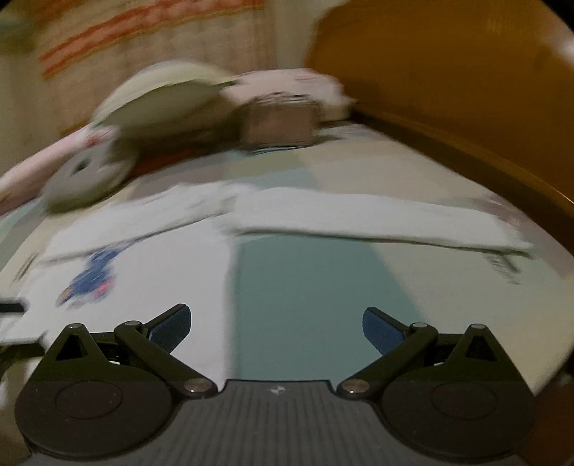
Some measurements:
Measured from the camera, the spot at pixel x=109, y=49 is 157.2 cm away.
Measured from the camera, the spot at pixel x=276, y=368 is 19.7 cm away.
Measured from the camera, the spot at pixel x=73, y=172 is 59.9 cm away.
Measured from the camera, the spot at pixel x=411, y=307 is 22.4 cm away.
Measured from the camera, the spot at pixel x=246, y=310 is 25.0 cm away.
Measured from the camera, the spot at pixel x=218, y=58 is 192.9 cm away.
